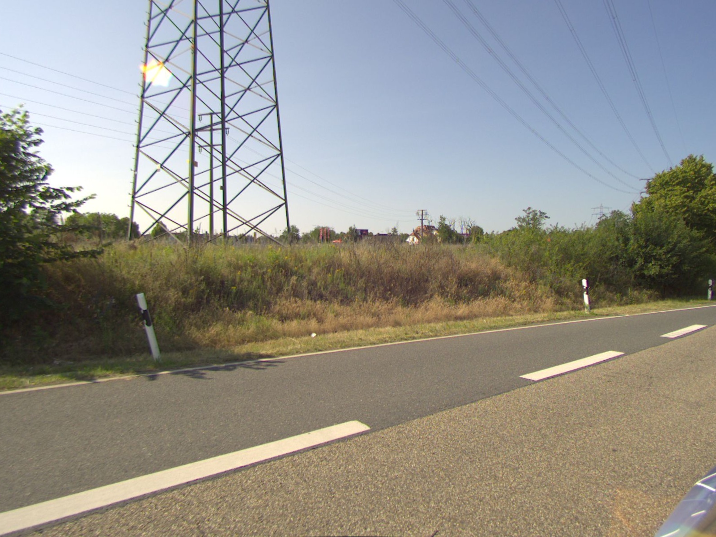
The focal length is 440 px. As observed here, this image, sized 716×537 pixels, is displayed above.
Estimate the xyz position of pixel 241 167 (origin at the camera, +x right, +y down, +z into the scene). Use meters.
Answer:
(-6.10, -5.08, 23.11)

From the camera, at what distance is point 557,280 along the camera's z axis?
17.9m

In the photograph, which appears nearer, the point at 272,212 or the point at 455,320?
the point at 455,320

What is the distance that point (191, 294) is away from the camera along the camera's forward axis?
10.2m

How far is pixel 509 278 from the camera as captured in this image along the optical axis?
57.7 ft

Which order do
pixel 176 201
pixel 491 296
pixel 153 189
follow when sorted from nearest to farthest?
pixel 491 296 < pixel 176 201 < pixel 153 189

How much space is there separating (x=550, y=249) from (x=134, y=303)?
17.3 metres

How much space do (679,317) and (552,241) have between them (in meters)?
7.75

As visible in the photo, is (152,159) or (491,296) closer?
(491,296)

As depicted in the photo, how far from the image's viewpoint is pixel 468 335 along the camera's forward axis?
31.8 ft

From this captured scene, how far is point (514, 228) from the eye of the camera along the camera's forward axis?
866 inches

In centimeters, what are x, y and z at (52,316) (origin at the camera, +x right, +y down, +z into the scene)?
(-582, 88, 839)

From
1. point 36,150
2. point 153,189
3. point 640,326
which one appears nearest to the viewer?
point 36,150

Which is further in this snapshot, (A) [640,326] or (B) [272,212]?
(B) [272,212]

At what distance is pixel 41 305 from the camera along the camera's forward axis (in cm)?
774

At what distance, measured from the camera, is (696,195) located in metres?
28.6

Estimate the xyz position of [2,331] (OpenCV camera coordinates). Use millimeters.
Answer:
(-6086, 1044, 7536)

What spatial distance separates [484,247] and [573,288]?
4.15 m

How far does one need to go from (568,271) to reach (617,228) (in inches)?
219

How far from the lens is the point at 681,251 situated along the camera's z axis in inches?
831

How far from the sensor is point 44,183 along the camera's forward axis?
802cm

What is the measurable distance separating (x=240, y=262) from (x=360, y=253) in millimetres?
4185

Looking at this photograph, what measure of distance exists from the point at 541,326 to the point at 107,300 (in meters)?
10.1
